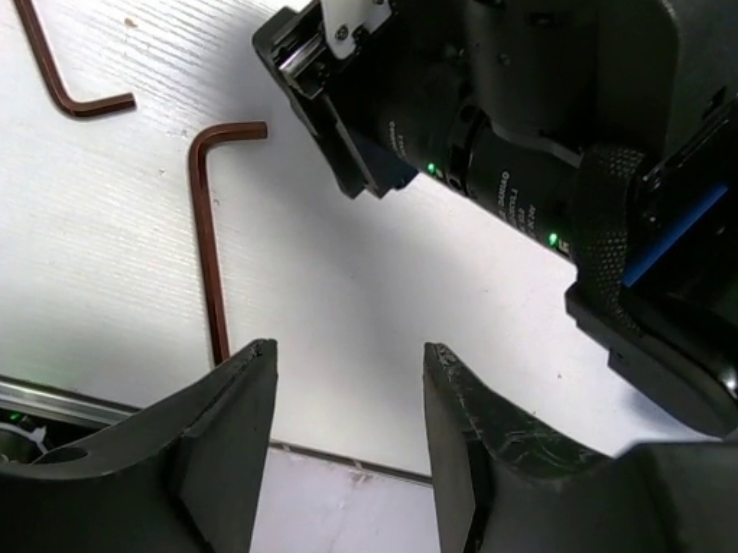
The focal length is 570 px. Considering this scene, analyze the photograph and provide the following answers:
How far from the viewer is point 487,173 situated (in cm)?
19.6

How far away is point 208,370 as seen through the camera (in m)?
0.351

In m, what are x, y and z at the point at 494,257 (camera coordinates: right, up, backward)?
(0.089, 0.013, -0.402)

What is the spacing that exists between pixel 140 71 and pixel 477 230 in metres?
0.231

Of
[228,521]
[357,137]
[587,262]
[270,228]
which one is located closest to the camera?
[228,521]

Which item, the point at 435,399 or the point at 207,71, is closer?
the point at 435,399

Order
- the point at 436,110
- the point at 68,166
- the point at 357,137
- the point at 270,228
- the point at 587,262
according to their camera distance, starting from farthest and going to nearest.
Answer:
the point at 270,228
the point at 68,166
the point at 357,137
the point at 436,110
the point at 587,262

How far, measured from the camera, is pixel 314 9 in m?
0.213

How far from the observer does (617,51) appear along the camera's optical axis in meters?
0.124

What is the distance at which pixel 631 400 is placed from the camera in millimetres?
464

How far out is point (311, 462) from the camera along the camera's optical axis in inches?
14.92

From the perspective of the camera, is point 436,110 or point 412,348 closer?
point 436,110

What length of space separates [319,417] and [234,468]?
27.8 cm

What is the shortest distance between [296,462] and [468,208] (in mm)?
207

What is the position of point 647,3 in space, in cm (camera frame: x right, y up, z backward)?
(5.3, 5.2, -10.9)

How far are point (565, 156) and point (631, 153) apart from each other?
0.073 feet

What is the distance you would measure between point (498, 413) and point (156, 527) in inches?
2.12

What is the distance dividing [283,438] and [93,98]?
0.767 feet

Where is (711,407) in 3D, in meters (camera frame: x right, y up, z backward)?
(0.085, -0.033, -0.140)

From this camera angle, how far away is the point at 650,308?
15.1 cm

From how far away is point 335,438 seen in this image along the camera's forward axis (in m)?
0.386

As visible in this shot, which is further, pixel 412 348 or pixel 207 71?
pixel 412 348

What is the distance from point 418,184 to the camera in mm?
374
